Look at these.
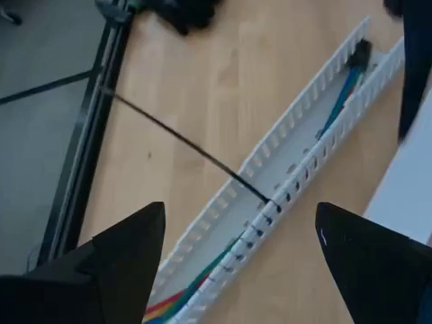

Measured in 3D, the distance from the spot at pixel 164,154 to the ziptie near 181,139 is 30 millimetres.
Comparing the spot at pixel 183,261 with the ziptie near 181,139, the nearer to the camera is the spot at pixel 183,261.
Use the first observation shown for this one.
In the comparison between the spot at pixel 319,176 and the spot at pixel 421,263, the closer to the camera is the spot at pixel 421,263.
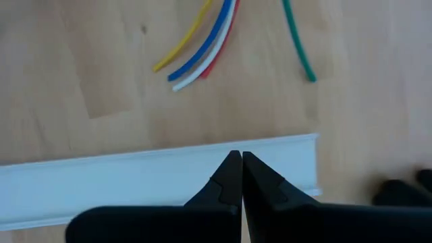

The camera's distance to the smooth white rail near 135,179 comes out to 178 millimetres.
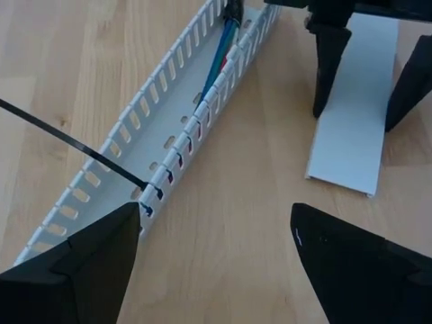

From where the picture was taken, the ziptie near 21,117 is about 258 millimetres away.
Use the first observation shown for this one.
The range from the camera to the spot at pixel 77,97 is 1977 millimetres.
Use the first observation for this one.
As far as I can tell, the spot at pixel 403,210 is 257 millimetres from the camera.
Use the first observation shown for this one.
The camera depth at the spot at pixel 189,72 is 440 millimetres.
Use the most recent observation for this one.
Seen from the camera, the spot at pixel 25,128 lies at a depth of 256 millimetres.
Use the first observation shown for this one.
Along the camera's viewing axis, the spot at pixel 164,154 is 389 millimetres out.
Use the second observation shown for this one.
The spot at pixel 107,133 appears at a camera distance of 177 millimetres.
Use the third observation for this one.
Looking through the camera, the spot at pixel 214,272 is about 212 millimetres away.
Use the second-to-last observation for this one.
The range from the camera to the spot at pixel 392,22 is 184 millimetres.
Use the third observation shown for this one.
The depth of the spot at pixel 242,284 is 209 millimetres.
